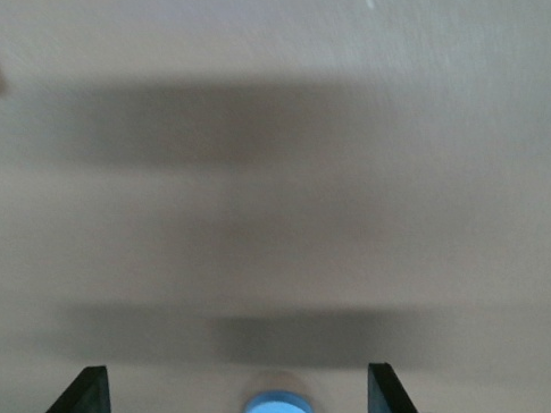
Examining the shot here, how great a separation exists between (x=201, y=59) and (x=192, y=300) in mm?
94

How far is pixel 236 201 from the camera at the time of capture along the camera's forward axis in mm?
166

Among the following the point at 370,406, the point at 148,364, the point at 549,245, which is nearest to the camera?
the point at 370,406

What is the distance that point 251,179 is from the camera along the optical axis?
0.537ft

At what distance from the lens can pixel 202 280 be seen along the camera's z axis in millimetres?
176

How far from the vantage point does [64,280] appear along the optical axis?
0.590ft

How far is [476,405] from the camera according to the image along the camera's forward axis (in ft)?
0.60

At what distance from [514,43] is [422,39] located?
30 millimetres

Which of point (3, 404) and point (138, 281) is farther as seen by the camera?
point (3, 404)

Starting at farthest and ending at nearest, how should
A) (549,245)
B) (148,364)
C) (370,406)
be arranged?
(148,364), (549,245), (370,406)

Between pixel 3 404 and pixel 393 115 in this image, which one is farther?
pixel 3 404

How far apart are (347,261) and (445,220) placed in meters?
0.04

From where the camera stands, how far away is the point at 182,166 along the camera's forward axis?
16.4cm

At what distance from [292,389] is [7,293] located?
0.13 metres

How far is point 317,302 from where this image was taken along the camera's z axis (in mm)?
175

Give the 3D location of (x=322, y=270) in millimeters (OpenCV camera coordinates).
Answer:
(18, 25, 172)

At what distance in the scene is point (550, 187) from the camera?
0.517 feet

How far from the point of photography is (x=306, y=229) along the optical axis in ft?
0.55

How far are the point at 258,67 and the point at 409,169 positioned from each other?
0.07 m

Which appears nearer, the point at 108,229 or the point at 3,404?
the point at 108,229

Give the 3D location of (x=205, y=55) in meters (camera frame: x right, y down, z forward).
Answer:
(-0.025, -0.053, 0.153)

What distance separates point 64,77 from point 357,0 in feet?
0.35

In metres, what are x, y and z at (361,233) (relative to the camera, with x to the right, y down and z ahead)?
(0.032, 0.010, 0.166)
